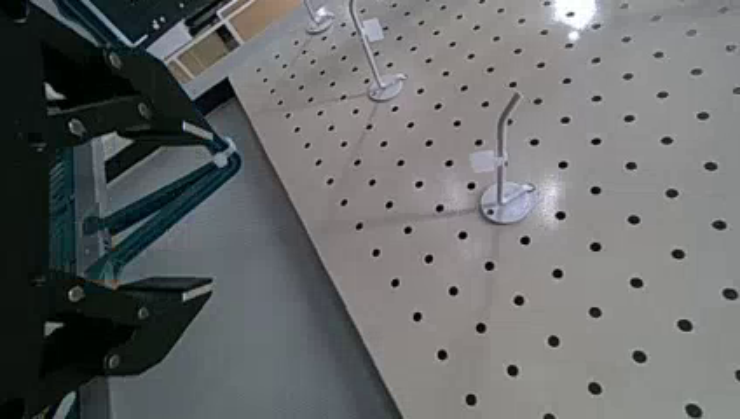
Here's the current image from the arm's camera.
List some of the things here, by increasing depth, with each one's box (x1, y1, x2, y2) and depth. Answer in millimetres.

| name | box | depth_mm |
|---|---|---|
| metal peg hook | [480, 91, 538, 223] | 262 |
| metal peg hook | [349, 0, 407, 101] | 366 |

